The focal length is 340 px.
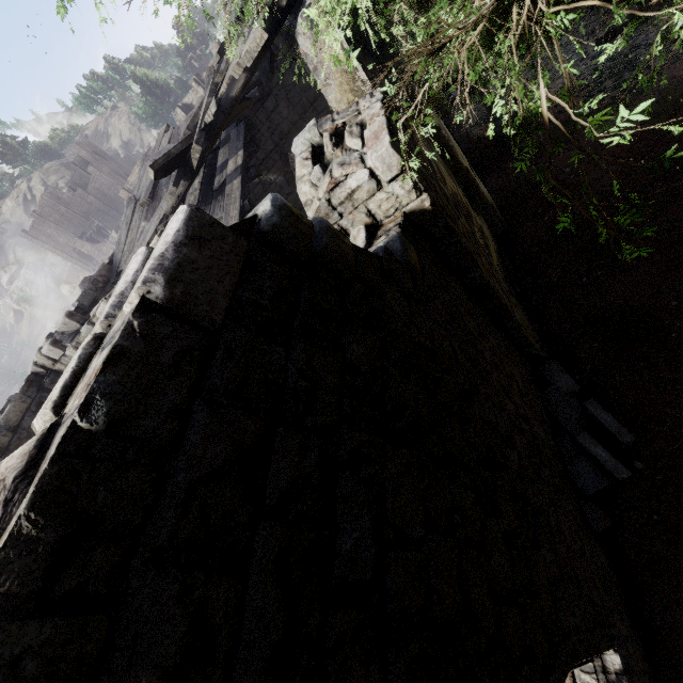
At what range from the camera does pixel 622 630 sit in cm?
430

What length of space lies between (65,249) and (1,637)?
90.5m

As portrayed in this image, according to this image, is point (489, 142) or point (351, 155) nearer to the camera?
point (351, 155)

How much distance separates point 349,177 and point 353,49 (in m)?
2.97

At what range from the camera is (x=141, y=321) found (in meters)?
1.33

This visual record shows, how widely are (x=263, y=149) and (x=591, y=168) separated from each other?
11.0 m

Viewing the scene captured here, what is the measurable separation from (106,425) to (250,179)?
31.3 feet

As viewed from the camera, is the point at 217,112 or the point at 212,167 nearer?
the point at 217,112

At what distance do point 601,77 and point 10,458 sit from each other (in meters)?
16.5

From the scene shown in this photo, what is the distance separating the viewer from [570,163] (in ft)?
33.7

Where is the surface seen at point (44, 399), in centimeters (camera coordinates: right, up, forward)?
(-747, -146, 858)

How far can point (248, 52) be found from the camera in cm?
538

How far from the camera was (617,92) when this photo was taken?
34.0 ft

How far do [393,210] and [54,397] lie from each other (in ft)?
12.3

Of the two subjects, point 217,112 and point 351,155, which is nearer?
point 351,155

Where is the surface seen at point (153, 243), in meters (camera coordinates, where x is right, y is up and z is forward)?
(-3.22, 1.67, 5.83)

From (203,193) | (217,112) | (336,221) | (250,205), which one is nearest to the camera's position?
(336,221)

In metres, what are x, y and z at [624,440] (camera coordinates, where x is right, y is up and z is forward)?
(4.47, -1.56, 5.39)

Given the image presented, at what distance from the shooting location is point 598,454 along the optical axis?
542 centimetres

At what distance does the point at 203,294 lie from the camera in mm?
1534

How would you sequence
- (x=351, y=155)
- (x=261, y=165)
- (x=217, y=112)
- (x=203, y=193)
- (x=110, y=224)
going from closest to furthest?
(x=351, y=155), (x=217, y=112), (x=203, y=193), (x=261, y=165), (x=110, y=224)

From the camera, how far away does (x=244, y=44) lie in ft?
18.7

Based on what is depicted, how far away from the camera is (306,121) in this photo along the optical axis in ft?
40.9
